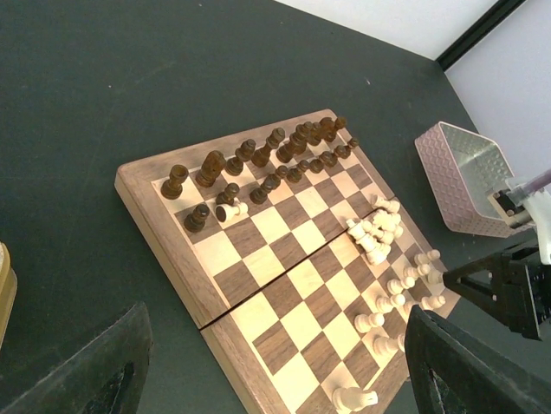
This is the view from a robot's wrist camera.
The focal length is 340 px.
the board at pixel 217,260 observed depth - 0.274 meters
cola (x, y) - Not in view
